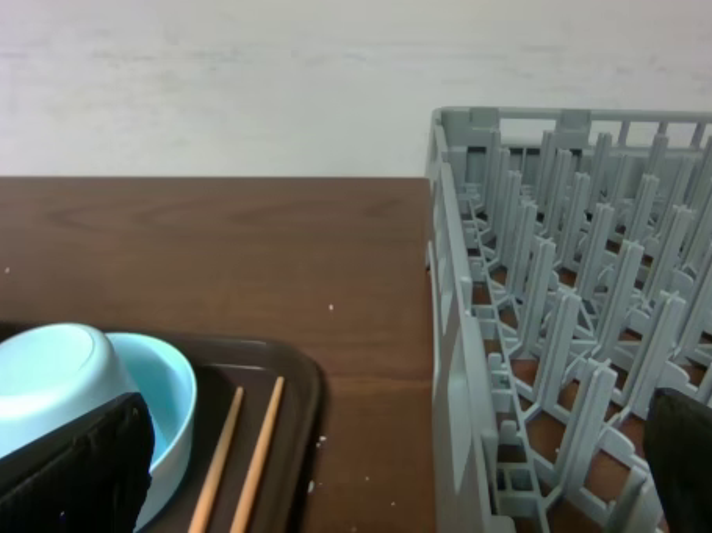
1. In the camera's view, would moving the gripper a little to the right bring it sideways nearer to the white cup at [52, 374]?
no
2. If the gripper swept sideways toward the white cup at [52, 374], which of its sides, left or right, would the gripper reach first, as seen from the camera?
right
